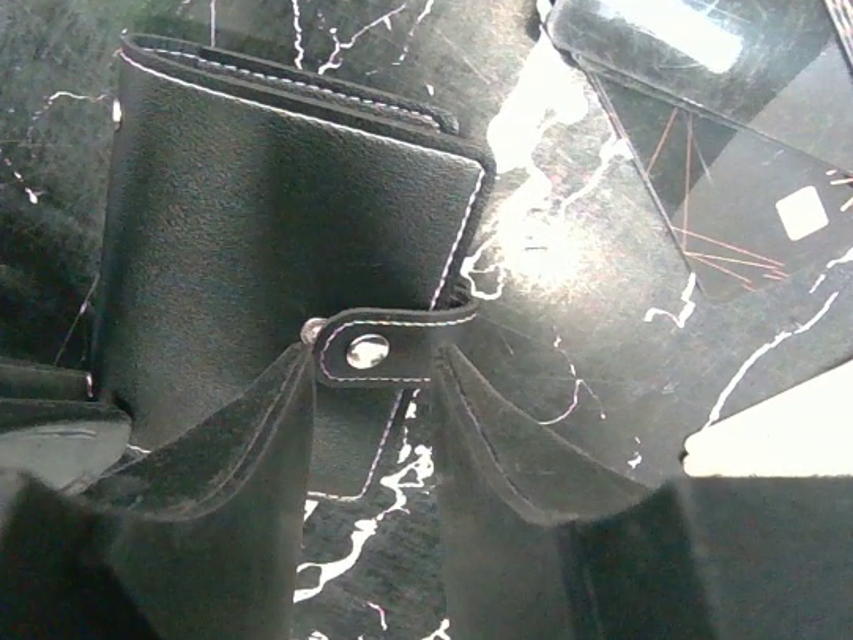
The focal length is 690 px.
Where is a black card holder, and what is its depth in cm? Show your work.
Pixel: (301, 183)
Opposite edges: (105, 238), (457, 270)
Size in the image = √((457 - 105)² + (270 - 238)²) = 353 px
Physical size ≈ 7.9 cm
Distance = focal length × physical size / size in the image = 690 × 7.9 / 353 = 15.4 cm
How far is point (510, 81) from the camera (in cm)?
14.9
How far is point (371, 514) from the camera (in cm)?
20.1
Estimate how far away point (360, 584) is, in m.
0.21
